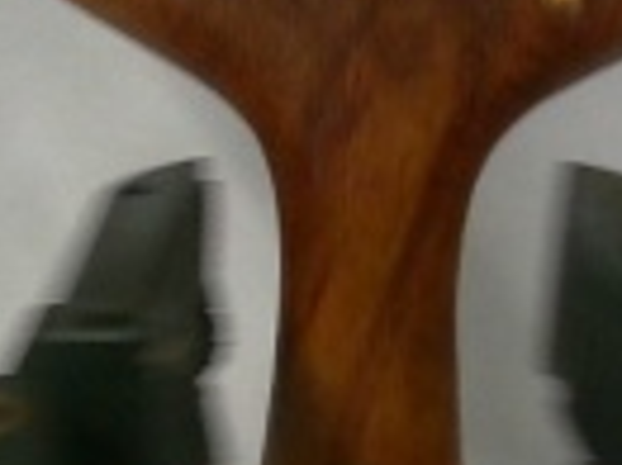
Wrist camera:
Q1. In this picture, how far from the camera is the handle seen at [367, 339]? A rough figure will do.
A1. 3 inches

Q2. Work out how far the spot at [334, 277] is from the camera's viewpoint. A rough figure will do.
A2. 3 inches

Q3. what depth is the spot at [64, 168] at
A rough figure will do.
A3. 9 inches

